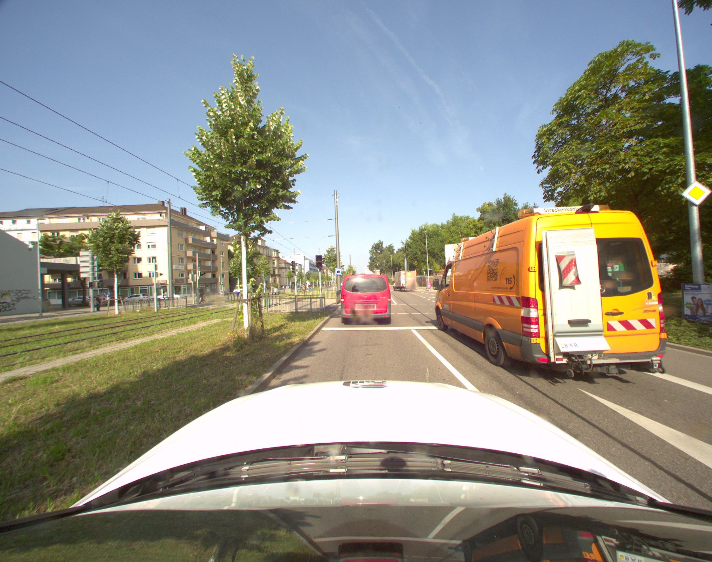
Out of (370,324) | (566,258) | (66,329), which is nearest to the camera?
(566,258)

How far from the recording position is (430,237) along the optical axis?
244 feet

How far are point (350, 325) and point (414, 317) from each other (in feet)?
10.5

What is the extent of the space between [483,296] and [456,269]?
1.73m

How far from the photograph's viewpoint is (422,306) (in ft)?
54.2

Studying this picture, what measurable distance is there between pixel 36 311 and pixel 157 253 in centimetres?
2512

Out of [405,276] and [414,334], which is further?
[405,276]

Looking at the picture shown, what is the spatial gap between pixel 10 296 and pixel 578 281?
140ft

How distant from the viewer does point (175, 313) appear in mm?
16519

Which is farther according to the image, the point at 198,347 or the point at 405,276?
the point at 405,276

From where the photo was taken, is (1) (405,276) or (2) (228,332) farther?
(1) (405,276)

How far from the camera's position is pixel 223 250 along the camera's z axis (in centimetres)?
6805

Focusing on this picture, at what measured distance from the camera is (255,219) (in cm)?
735

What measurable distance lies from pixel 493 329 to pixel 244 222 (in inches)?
237

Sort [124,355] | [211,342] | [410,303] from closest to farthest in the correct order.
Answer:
1. [124,355]
2. [211,342]
3. [410,303]

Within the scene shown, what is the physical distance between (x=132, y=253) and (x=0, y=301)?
1987cm

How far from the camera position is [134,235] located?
1706 cm

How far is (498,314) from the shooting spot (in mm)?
4611

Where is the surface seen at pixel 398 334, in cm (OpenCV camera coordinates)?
(109, 158, 772)

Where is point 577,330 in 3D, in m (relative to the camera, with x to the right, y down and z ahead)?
(2.93, 0.69, 3.60)

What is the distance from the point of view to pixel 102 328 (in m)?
11.3

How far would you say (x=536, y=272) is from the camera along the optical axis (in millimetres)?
3773

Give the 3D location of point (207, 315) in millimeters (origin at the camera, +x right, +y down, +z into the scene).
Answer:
(-8227, 1921, 14280)
